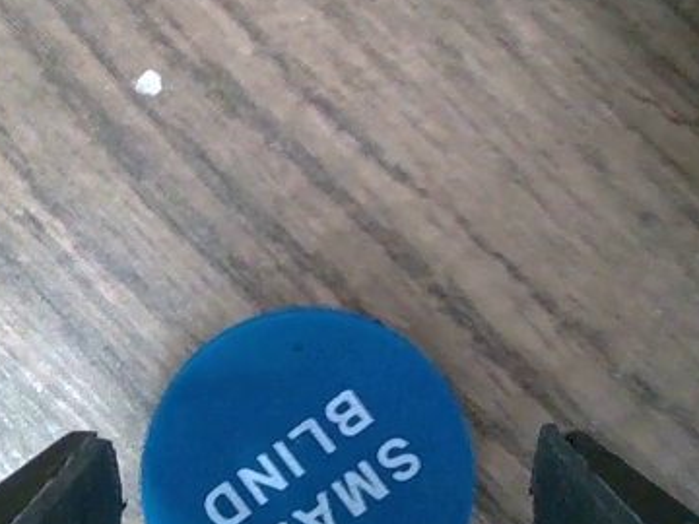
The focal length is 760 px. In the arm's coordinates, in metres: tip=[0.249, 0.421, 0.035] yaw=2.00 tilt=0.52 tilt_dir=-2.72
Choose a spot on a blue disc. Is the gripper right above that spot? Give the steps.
Blue disc: at (309, 464)
Where the gripper would land: (324, 464)
Gap right in the picture ≈ -0.002 m
Gap up in the picture ≈ 0.000 m
Picture right, in the arm's axes = (cos(yaw), sin(yaw)) = (cos(2.00), sin(2.00)) = (-0.416, 0.909)
Picture up, in the arm's axes = (-sin(yaw), cos(yaw)) = (-0.909, -0.416)
Move = gap right × picture right + gap up × picture up = -0.002 × (-0.416, 0.909) + 0.000 × (-0.909, -0.416) = (0.001, -0.002) m
New position = tip + move = (0.249, 0.421) + (0.001, -0.002) = (0.250, 0.419) m
Distance to move = √(0.001² + (-0.002)²) = 0.002 m
Lined up (within 0.02 m)? 0.002 < 0.02, so yes
